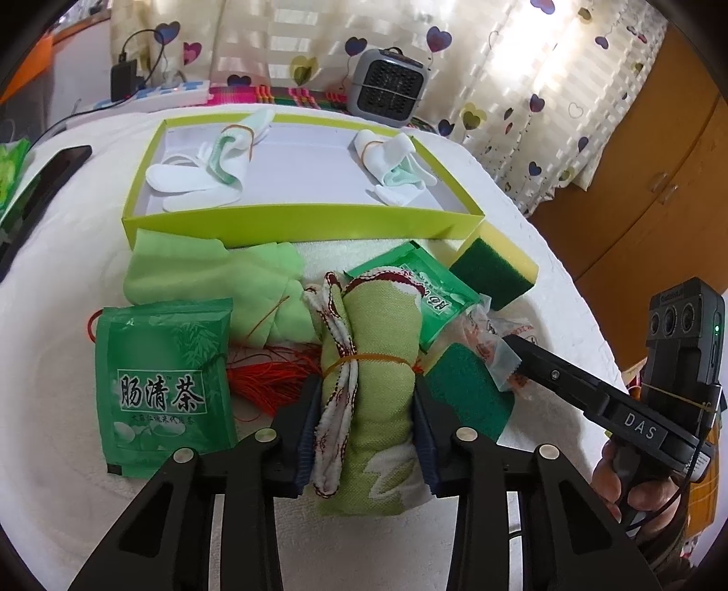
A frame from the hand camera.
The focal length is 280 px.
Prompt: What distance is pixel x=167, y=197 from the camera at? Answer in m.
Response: ~0.150 m

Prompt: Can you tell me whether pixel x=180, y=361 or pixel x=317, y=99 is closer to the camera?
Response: pixel x=180, y=361

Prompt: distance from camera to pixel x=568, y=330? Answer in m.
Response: ~0.252 m

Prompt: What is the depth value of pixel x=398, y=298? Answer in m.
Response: ~0.118 m

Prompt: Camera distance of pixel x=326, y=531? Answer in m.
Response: ~0.097 m

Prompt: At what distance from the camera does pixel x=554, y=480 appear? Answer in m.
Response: ~0.050 m

